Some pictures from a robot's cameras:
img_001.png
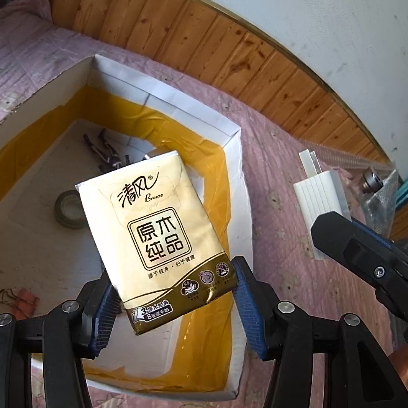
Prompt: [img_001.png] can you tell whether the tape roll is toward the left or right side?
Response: Left.

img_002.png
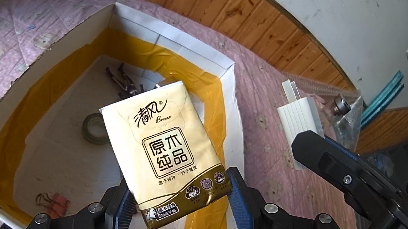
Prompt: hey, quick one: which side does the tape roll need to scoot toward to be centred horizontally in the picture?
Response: Right.

